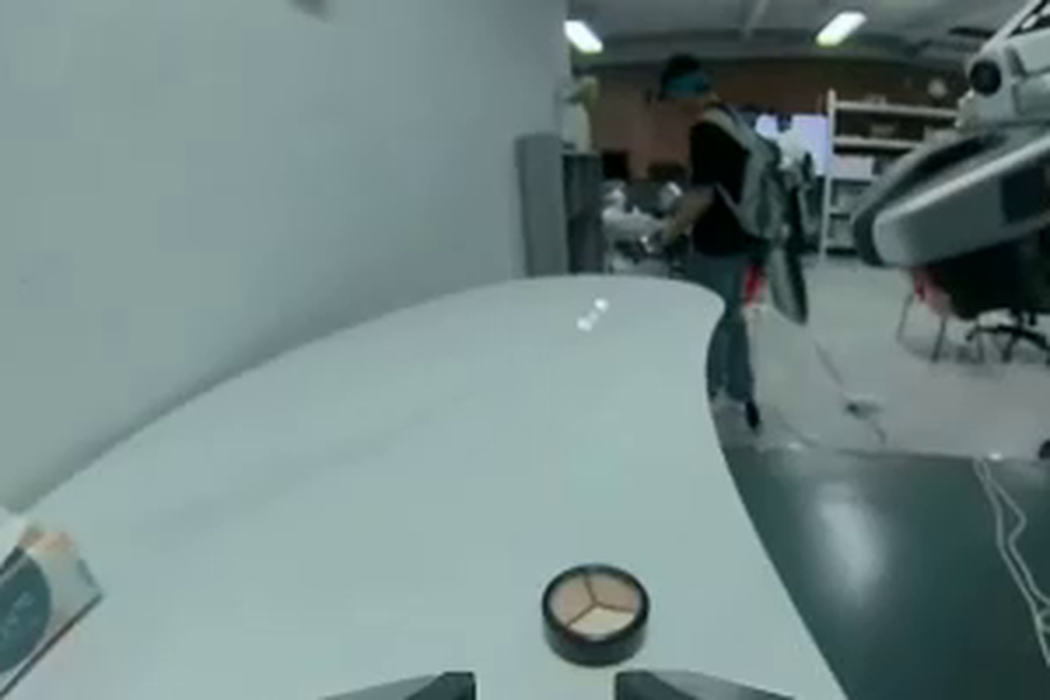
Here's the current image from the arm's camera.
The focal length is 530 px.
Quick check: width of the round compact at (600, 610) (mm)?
It's about 45 millimetres across.
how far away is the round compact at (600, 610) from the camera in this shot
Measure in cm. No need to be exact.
Roughly 23 centimetres from the viewpoint.
